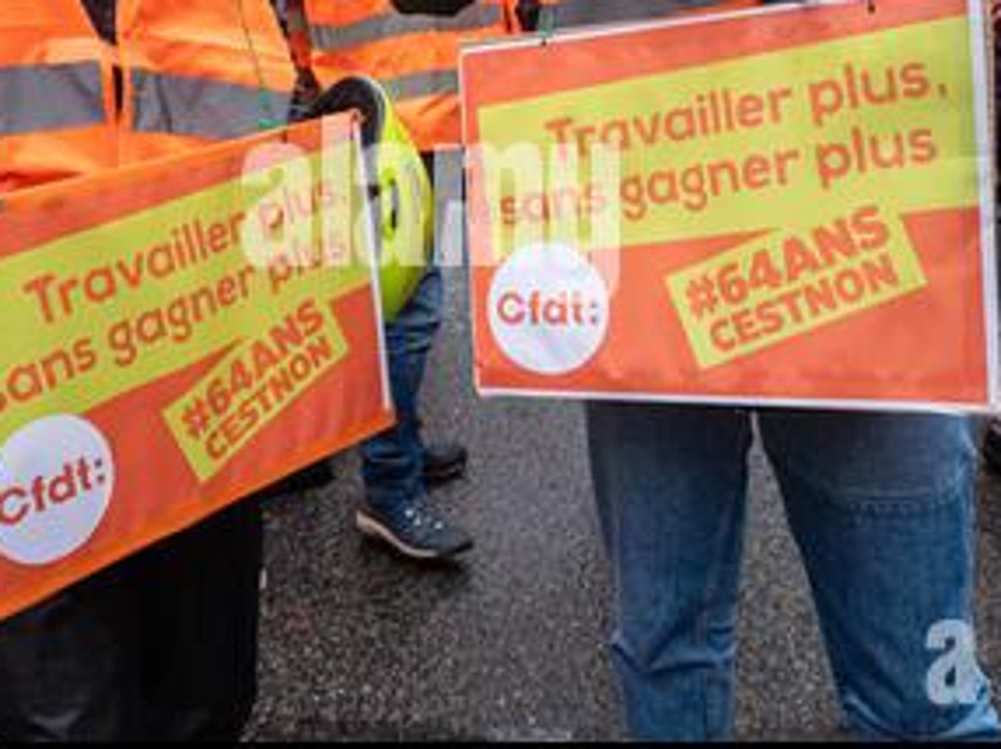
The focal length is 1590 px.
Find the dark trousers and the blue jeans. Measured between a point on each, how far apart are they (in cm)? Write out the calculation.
Dark trousers: at (103, 638), depth ≈ 172.0 cm
Blue jeans: at (845, 544), depth ≈ 174.0 cm
Difference in the image plane ≈ 81.2 cm
Depth difference = 174.0 - 172.0 = 2.0 cm
Distance = √(difference in the image plane² + depth difference²) = √(81.2² + 2.0²) = 81.2 cm
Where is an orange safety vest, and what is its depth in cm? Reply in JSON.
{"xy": [376, 15], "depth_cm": 299.1}
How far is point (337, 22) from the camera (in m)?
3.026
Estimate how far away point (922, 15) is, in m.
1.554
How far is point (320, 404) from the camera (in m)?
1.760
